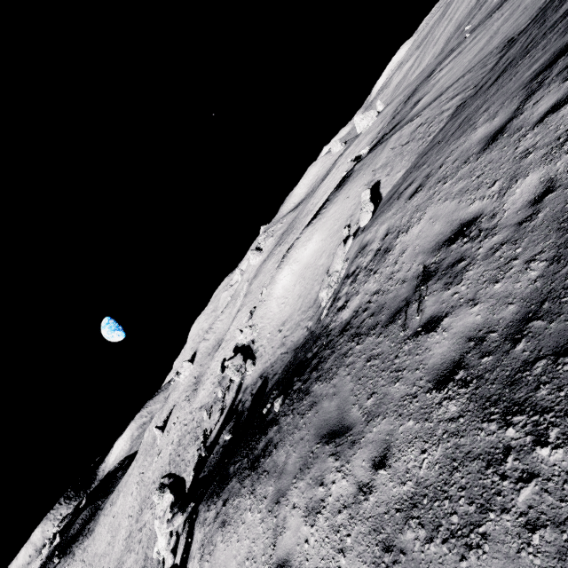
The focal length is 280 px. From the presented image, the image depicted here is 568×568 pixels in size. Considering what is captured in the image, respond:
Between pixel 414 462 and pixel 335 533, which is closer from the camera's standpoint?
pixel 414 462

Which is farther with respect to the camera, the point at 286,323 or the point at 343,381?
the point at 286,323

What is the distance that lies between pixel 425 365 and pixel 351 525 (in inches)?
85.6

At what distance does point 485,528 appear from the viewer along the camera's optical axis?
2131 millimetres

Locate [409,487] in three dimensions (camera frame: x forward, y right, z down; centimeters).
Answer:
(302, 134, 217)

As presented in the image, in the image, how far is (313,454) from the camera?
500cm

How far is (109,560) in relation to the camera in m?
44.3

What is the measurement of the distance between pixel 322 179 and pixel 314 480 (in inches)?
1597

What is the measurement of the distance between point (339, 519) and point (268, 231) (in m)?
64.3

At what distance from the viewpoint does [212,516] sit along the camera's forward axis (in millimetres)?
7617

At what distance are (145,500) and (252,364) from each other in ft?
130

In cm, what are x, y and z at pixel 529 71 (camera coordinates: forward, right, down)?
(611, 528, -457)

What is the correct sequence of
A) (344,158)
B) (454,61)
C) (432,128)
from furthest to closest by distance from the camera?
1. (344,158)
2. (454,61)
3. (432,128)

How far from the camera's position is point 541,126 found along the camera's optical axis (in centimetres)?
462

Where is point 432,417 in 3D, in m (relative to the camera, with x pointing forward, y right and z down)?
(3.25, 1.70, 1.53)

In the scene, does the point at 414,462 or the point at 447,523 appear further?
the point at 414,462

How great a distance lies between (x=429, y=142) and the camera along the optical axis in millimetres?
10562

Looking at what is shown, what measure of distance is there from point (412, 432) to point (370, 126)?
33986 millimetres

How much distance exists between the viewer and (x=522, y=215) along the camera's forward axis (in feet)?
13.0

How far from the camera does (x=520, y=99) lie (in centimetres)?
571

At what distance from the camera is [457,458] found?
8.80ft

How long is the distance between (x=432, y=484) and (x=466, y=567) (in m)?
0.71

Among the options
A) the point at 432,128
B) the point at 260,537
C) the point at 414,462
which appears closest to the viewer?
the point at 414,462
